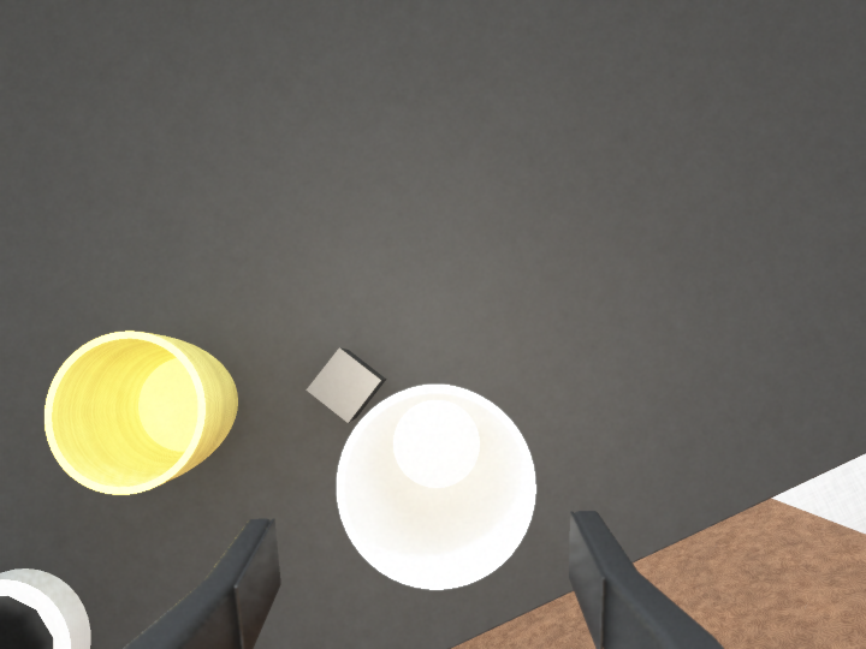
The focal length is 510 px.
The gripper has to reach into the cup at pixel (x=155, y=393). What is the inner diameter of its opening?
about 77 millimeters
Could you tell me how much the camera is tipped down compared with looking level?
about 85°
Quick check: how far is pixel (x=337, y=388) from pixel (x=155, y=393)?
about 127 millimeters
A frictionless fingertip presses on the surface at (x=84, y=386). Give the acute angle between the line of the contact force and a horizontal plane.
about 3°
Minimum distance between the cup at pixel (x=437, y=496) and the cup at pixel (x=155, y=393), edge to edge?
about 83 millimeters
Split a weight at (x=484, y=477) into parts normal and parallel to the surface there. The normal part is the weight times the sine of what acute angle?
about 8°
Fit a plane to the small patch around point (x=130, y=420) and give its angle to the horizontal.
about 74°
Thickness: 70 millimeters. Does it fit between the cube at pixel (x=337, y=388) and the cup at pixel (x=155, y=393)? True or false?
false
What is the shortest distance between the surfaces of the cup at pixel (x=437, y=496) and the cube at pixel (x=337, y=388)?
about 15 millimeters
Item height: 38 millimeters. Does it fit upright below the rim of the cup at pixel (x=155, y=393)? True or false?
true
